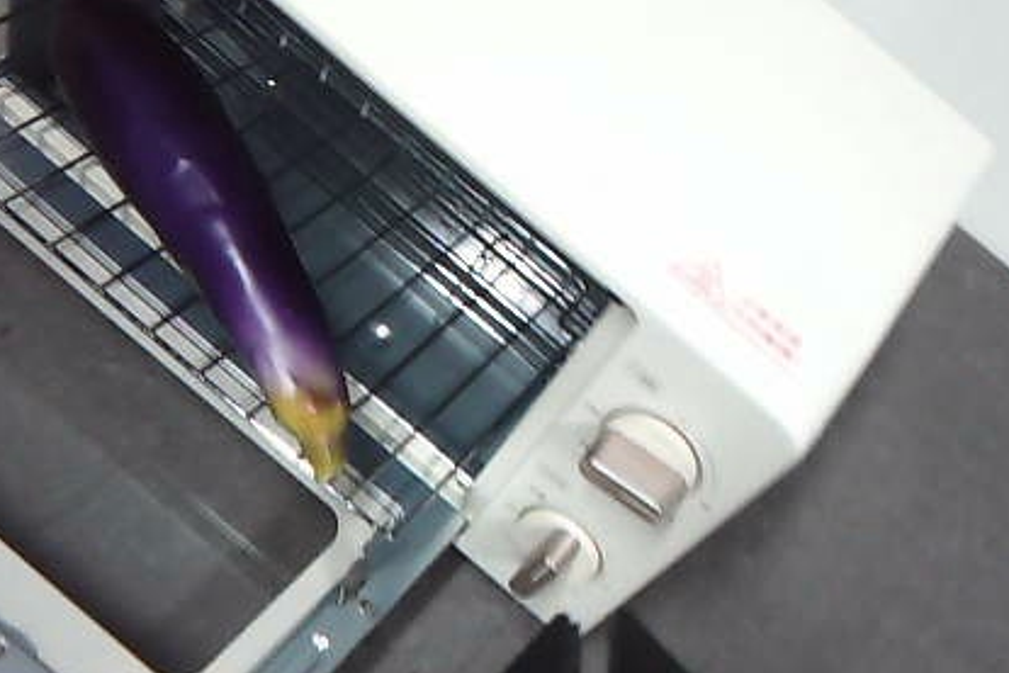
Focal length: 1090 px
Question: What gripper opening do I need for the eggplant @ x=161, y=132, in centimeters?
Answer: That'd be about 3.8 centimeters.

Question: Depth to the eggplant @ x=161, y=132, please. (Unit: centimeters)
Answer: The camera is 37.7 centimeters from the eggplant @ x=161, y=132.

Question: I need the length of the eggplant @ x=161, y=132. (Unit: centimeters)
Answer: It's 18.0 centimeters long.

